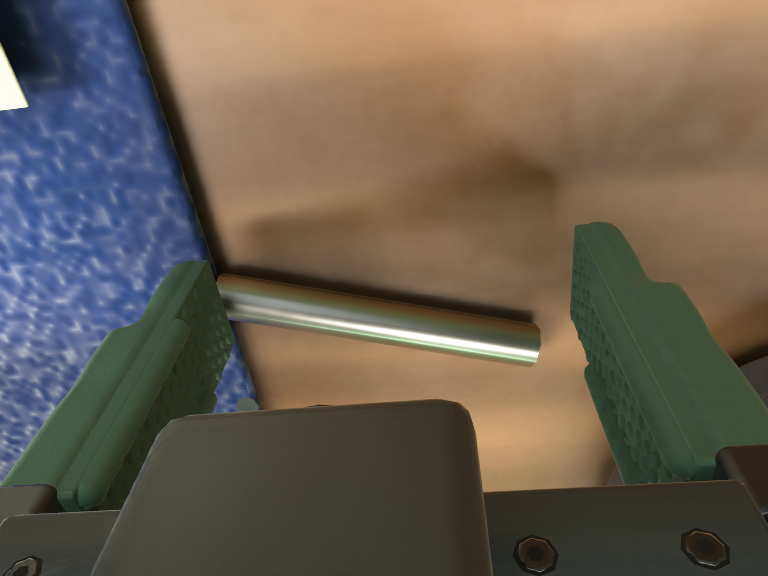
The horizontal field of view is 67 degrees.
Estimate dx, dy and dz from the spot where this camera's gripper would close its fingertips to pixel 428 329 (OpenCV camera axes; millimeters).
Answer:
(11, 13, 18)

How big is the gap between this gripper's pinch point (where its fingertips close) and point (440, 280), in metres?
0.028

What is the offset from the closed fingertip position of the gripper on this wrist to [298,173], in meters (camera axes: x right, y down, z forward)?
(-0.026, -0.032, 0.006)

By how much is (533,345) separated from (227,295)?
9.4 centimetres

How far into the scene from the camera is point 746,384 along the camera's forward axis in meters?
0.094

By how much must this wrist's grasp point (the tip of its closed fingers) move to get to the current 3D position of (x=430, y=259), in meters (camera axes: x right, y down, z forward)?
(0.012, -0.008, 0.019)

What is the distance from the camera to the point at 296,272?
182 millimetres

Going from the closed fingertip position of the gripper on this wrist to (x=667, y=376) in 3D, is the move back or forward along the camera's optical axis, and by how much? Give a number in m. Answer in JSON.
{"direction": "back", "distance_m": 0.060}

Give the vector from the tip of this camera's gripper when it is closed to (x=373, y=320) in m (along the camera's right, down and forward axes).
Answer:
(-0.005, 0.010, 0.017)

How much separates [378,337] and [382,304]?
1.0 cm

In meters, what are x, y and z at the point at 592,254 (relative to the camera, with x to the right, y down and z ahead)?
(0.047, -0.008, 0.133)

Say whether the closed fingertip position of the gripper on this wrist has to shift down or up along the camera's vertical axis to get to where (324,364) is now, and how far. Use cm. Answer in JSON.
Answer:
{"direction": "down", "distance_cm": 2.7}

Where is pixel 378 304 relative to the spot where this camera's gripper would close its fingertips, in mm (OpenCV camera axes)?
(-4, 5, 20)

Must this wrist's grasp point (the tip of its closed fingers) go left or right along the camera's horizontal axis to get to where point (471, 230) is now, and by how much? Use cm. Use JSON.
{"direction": "right", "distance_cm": 2.4}

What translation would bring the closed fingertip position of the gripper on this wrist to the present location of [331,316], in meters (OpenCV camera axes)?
(-0.018, 0.009, 0.017)

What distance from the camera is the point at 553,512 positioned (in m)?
0.068

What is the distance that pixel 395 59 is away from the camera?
147 mm

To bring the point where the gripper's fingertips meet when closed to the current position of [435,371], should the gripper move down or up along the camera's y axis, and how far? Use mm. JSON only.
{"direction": "down", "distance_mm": 29}

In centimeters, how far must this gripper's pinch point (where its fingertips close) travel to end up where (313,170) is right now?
4.0
